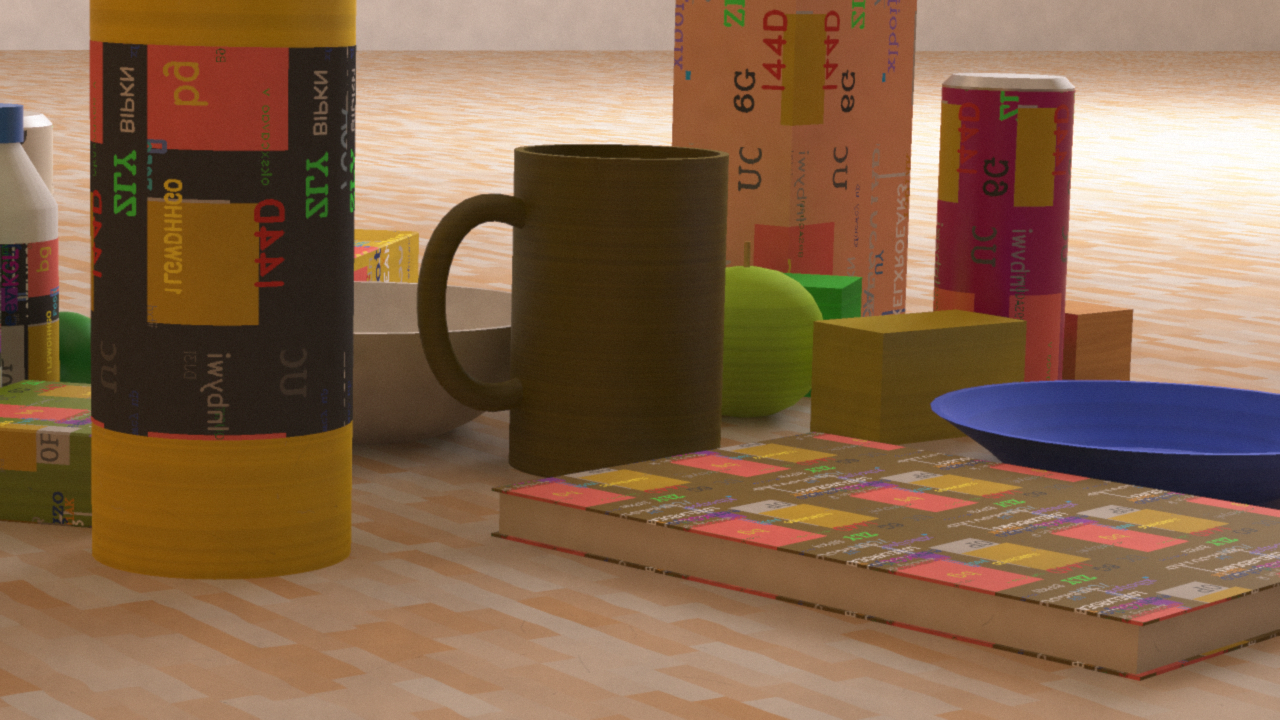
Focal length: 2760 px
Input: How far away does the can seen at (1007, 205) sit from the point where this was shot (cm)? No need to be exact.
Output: In this image, the depth of the can seen at (1007, 205) is roughly 109 centimetres.
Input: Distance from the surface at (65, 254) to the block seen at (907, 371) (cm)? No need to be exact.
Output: The distance separating the block seen at (907, 371) and the surface at (65, 254) is roughly 72 centimetres.
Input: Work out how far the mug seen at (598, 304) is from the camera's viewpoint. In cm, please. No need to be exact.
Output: The camera is separated from the mug seen at (598, 304) by 93 centimetres.
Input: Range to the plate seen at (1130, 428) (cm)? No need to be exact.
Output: From where the picture was taken, the plate seen at (1130, 428) is about 102 centimetres away.
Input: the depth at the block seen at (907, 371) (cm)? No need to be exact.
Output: From the lens, the block seen at (907, 371) is about 103 centimetres away.
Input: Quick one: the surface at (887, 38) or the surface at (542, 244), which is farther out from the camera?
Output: Of the pair the surface at (542, 244) and the surface at (887, 38), the one farther out is the surface at (887, 38).
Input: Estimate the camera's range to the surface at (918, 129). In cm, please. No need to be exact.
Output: The distance from the camera to the surface at (918, 129) comes out to 302 centimetres.
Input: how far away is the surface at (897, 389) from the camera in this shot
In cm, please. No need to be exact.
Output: The surface at (897, 389) sits 102 centimetres from the camera.
